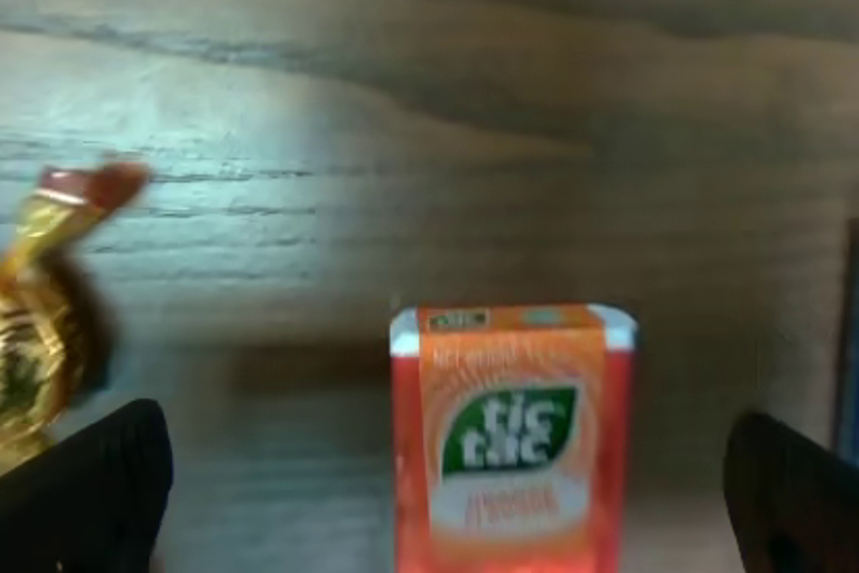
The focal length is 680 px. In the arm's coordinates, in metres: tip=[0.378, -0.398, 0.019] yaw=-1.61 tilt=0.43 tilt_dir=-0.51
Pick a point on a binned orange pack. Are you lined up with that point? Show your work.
Binned orange pack: at (511, 374)
Going straight down, the gripper lands at: (430, 432)
Gap right in the picture ≈ 0.013 m
Gap up in the picture ≈ 0.009 m
Picture right, in the arm's axes = (cos(yaw), sin(yaw)) = (cos(-1.61), sin(-1.61)) = (-0.039, -0.999)
Picture up, in the arm's axes = (-sin(yaw), cos(yaw)) = (0.999, -0.039)
Move = gap right × picture right + gap up × picture up = 0.013 × (-0.039, -0.999) + 0.009 × (0.999, -0.039) = (0.008, -0.013) m
Goal = tip + move = (0.378, -0.398) + (0.008, -0.013) = (0.386, -0.411) m
Length of the move = √(0.008² + (-0.013)²) = 0.015 m
Lined up (within 0.02 m)? 0.015 < 0.02, so yes
